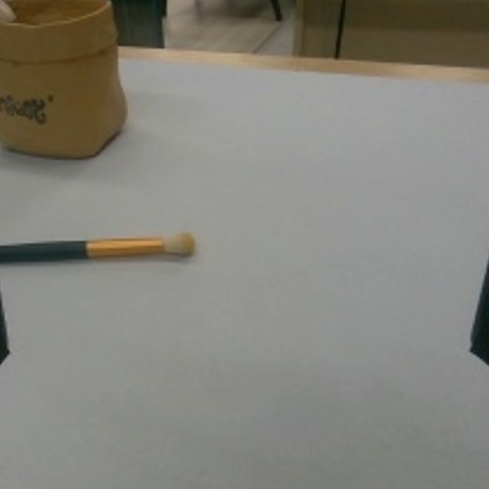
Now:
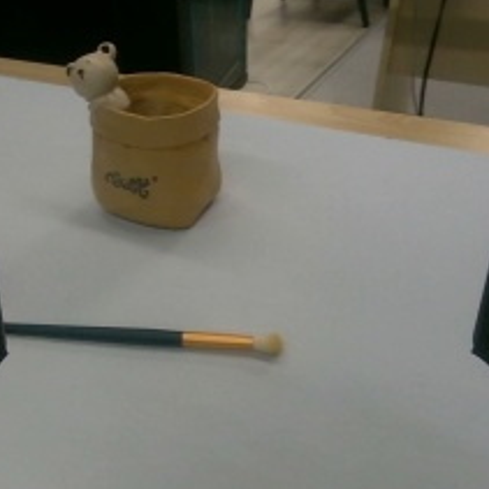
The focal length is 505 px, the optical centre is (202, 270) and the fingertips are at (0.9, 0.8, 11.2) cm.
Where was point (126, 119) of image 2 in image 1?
[10, 30]
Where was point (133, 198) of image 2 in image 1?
[29, 124]
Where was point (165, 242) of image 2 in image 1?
[69, 170]
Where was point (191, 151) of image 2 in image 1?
[87, 66]
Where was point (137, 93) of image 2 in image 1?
[25, 17]
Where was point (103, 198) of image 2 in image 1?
out of view
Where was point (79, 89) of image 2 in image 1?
out of view
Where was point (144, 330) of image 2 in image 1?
[45, 243]
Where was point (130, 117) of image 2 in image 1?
[15, 26]
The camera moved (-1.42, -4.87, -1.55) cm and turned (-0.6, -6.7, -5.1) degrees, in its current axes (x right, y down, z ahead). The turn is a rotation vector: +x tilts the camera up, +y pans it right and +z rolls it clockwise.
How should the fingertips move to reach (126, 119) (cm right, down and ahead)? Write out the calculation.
In image 1: (10, 30)
Lens distortion: small
Corrected for the turn = (10, 30) rotated by (0.6, 6.7, 5.1) degrees = (95, 19)
Parallax in y = 19 - 119 = -100 px
Pixels from centre = 19 - 270 = -251 px
Depth = (focal length * move down - pixels from centre * move ahead) / parallax = (505 * (-4.87) - (-251) * (-1.55)) / (-100) = (-2459.35 - 389.05) / (-100) = -2848.4 / (-100) = 28.5 cm
Right of the camera = (x - centre x) * depth / focal length = (126 - 202) * 28.5 / 505 = -4.3 cm
Down from the camera = (y - centre y) * depth / focal length = (119 - 270) * 28.5 / 505 = -8.5 cm
Offset = (right, down, depth) - fingertips = (-4.3, -8.5, 28.5) - (0.9, 0.8, 11.2) = (-5.2, -9.3, 17.3) cm
Between the fingers? no
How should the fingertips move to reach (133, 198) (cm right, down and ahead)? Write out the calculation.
In image 1: (29, 124)
Lens distortion: small
Corrected for the turn = (29, 124) rotated by (0.6, 6.7, 5.1) degrees = (106, 111)
Parallax in y = 111 - 198 = -87 px
Pixels from centre = 111 - 270 = -159 px
Depth = (focal length * move down - pixels from centre * move ahead) / parallax = (505 * (-4.87) - (-159) * (-1.55)) / (-87) = (-2459.35 - 246.45) / (-87) = -2705.8 / (-87) = 31.1 cm
Right of the camera = (x - centre x) * depth / focal length = (133 - 202) * 31.1 / 505 = -4.2 cm
Down from the camera = (y - centre y) * depth / focal length = (198 - 270) * 31.1 / 505 = -4.4 cm
Offset = (right, down, depth) - fingertips = (-4.2, -4.4, 31.1) - (0.9, 0.8, 11.2) = (-5.1, -5.2, 19.9) cm
Between the fingers? no
